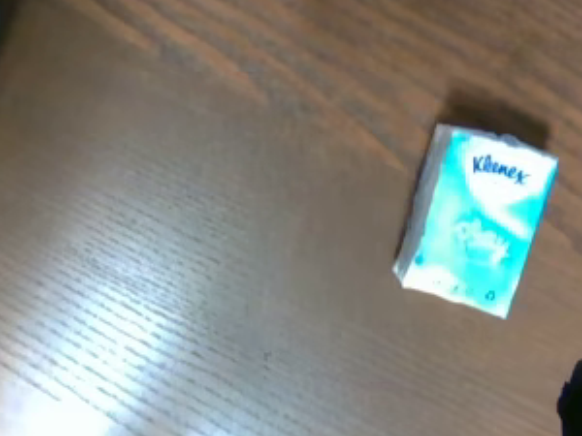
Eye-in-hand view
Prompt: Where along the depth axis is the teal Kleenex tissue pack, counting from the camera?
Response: The teal Kleenex tissue pack lies at roughly 0.272 metres from the camera.

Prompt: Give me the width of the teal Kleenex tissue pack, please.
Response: To fit around the teal Kleenex tissue pack, the fingers should spread 0.053 metres.

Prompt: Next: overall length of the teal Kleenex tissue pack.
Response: The longest measurement of the teal Kleenex tissue pack is around 0.075 metres.

